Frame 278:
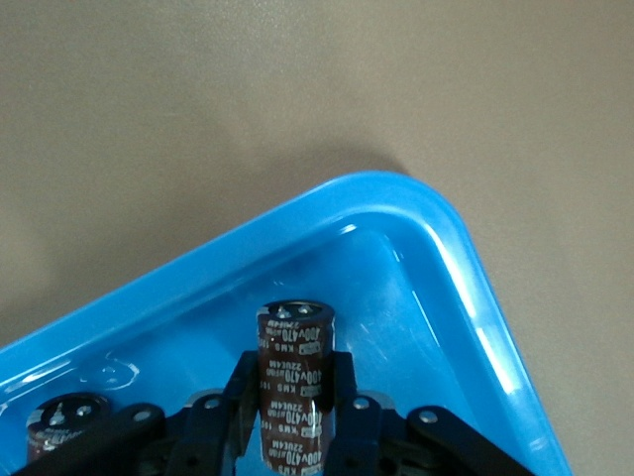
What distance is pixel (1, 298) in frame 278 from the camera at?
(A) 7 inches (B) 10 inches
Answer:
(A)
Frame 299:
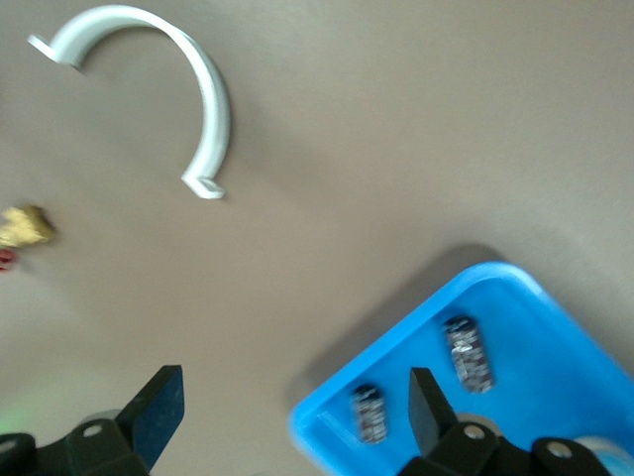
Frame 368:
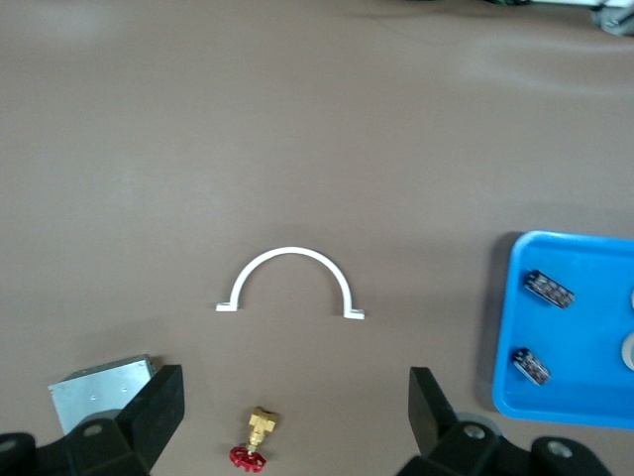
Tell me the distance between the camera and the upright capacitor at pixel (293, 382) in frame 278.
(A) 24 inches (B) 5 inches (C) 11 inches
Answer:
(B)
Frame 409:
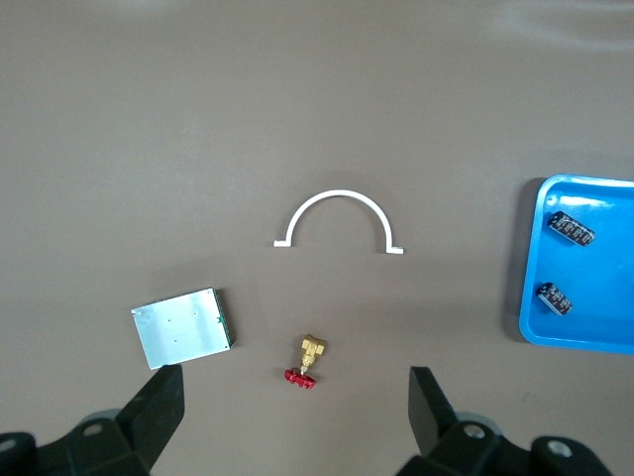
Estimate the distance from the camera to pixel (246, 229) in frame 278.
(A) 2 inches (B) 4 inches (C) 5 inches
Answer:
(C)
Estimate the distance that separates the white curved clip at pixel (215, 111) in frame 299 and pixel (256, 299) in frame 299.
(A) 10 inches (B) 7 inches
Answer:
(B)
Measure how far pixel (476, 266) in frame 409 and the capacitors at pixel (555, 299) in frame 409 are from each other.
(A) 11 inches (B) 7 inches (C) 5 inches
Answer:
(C)
